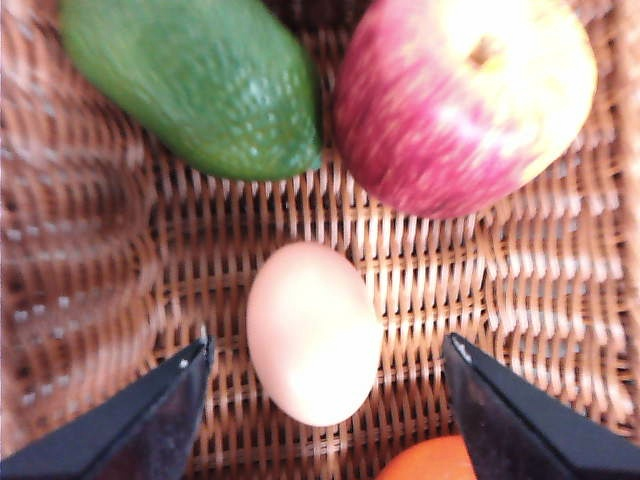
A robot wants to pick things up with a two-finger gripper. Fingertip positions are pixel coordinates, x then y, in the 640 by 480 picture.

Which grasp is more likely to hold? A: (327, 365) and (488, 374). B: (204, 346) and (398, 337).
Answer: B

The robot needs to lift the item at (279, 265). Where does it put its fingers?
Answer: [[213, 321], [390, 322]]

